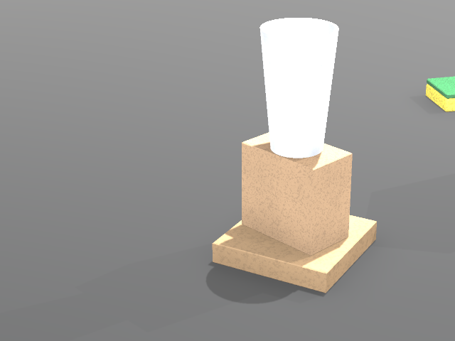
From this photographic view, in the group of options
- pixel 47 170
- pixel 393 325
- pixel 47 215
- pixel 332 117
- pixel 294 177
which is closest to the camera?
pixel 393 325

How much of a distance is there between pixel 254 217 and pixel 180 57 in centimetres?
61.4

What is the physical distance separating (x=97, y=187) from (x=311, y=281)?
0.300 m

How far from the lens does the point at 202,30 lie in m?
1.614

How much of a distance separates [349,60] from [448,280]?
2.114 feet

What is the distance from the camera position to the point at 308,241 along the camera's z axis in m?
0.863

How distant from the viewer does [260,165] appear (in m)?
0.880

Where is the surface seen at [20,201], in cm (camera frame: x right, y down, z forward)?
(-21.4, 3.2, 102.1)

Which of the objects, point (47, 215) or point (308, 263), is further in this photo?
point (47, 215)

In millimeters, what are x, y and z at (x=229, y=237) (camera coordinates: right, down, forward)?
(2, 61, 900)

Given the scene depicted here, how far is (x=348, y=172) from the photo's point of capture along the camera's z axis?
2.851ft

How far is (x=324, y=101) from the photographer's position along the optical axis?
840mm

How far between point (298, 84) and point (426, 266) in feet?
0.690

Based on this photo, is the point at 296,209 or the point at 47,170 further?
the point at 47,170

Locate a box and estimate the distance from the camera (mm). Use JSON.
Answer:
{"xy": [296, 195], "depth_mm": 856}

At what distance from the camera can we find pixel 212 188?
41.20 inches

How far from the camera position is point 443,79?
4.257ft

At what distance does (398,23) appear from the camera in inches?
64.57
